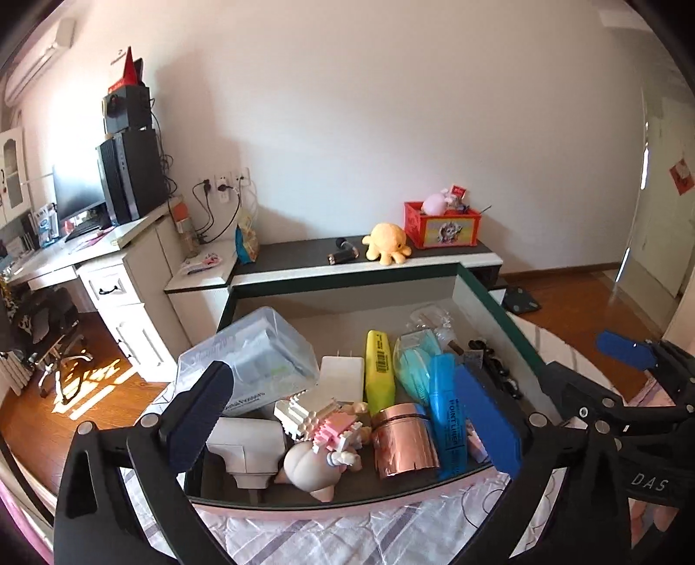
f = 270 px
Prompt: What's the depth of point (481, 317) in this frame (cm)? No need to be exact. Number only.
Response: 27

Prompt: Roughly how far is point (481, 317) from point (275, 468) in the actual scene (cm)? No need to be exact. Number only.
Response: 25

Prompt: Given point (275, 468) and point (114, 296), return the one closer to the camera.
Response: point (275, 468)

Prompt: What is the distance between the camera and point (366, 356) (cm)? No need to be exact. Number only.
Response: 25

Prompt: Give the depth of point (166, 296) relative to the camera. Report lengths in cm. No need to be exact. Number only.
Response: 94

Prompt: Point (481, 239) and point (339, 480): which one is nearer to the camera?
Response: point (339, 480)

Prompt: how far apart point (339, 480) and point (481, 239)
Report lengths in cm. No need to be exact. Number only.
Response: 156

